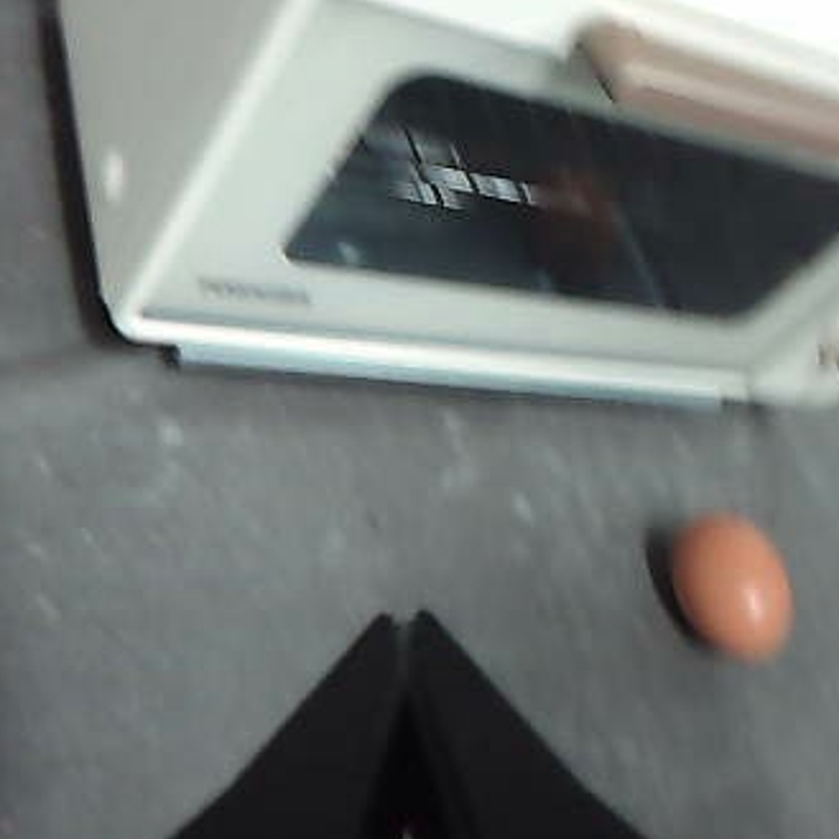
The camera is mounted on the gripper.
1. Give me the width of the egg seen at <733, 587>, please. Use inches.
about 1.9 in
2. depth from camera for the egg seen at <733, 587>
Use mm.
about 458 mm
